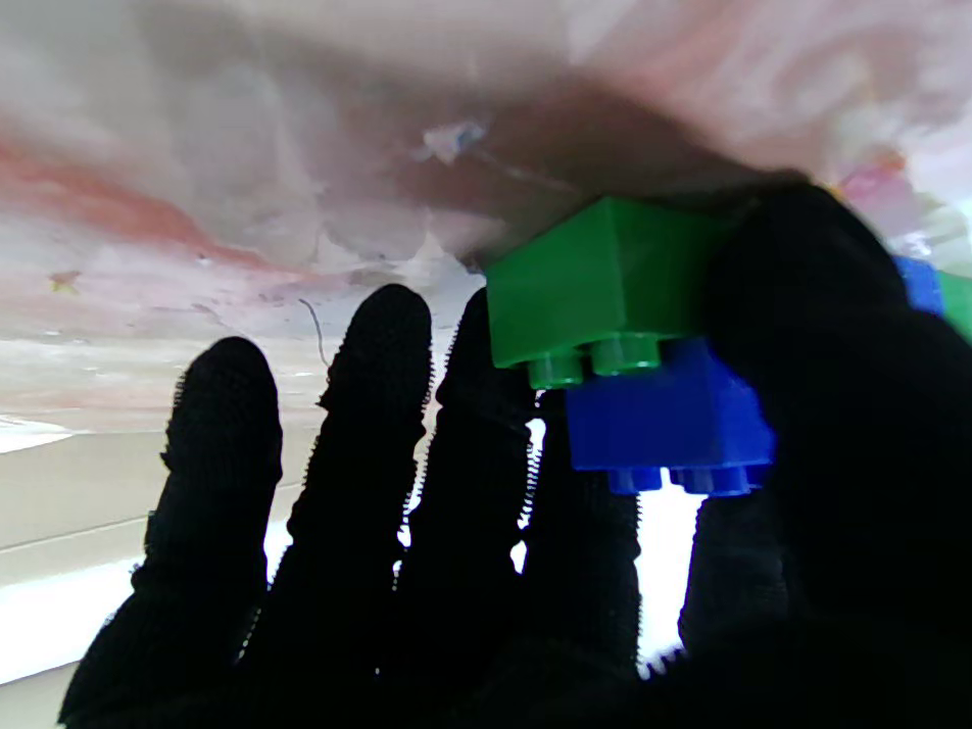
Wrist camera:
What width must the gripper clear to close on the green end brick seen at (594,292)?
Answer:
Something like 2.4cm.
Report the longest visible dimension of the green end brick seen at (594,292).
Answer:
Probably 3.4cm.
